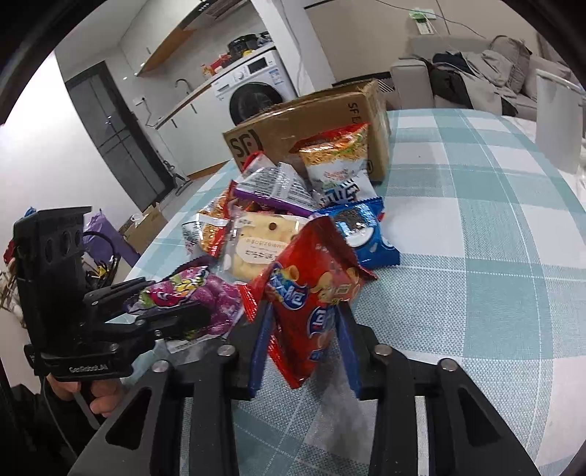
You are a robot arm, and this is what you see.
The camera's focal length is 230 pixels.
Query: Where in the image do you see the blue cookie pack, and how far from the camera (in cm)?
Result: <362, 234>, 17.6 cm
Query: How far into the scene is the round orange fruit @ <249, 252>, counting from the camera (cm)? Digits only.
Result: Can't see any round orange fruit
Query: Compare the depth of the spot at <189, 320> and the spot at <196, 177>. Which is farther?
Result: spot at <196, 177>
